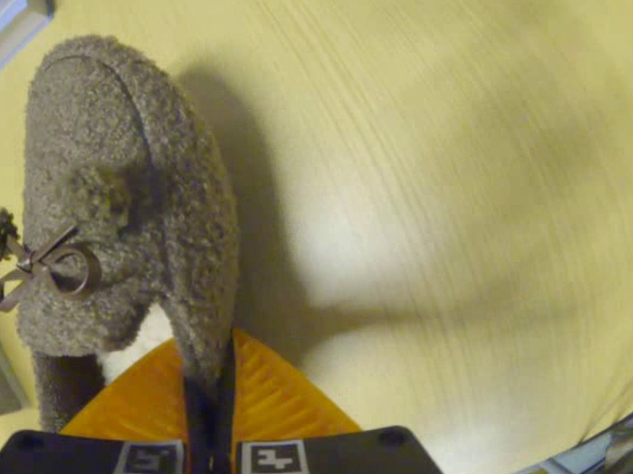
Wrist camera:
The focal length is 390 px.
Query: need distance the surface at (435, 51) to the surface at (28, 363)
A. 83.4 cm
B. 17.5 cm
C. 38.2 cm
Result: C
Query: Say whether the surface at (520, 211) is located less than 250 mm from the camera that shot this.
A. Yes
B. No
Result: A
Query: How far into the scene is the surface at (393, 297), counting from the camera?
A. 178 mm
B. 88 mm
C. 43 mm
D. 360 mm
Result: A
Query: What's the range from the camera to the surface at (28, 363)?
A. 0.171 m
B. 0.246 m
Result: B
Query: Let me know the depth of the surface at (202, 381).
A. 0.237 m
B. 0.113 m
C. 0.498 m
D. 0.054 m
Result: B
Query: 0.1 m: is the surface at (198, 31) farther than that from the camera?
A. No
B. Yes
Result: B
